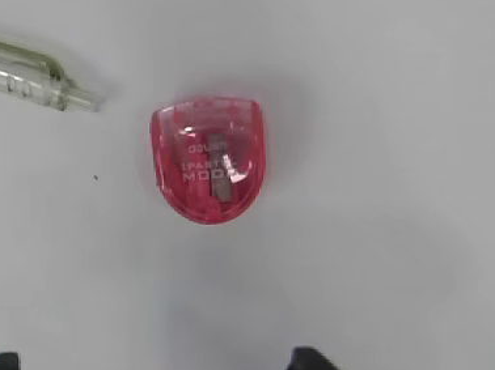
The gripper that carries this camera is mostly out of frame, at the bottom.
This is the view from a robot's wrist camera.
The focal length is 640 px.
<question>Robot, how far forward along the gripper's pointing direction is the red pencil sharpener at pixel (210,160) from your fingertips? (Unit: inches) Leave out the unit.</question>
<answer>3.9</answer>
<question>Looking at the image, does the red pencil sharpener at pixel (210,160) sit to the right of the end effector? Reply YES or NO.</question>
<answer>YES.</answer>
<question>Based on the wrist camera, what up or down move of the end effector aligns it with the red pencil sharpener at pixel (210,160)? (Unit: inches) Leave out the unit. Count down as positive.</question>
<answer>-0.4</answer>
